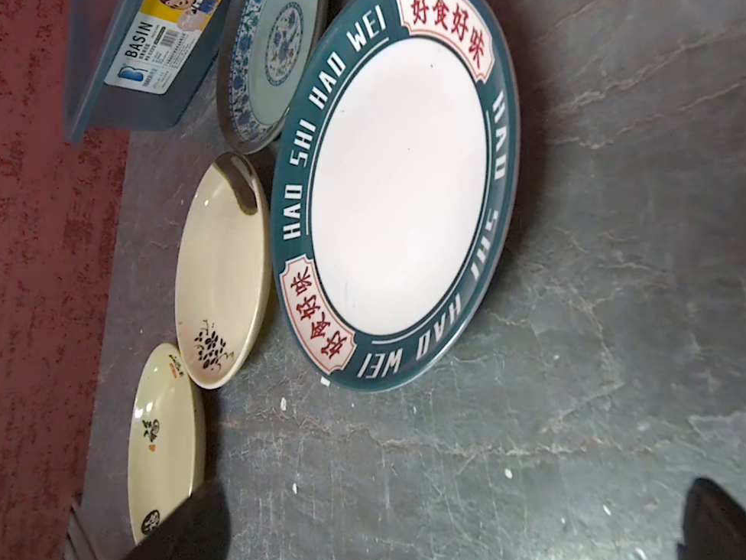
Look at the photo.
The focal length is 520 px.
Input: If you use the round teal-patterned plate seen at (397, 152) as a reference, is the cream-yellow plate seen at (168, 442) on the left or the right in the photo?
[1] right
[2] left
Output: [2] left
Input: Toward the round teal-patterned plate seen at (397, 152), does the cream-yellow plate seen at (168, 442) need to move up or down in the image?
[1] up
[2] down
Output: [1] up
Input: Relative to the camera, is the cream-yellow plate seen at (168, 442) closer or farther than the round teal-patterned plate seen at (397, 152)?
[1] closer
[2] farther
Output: [2] farther
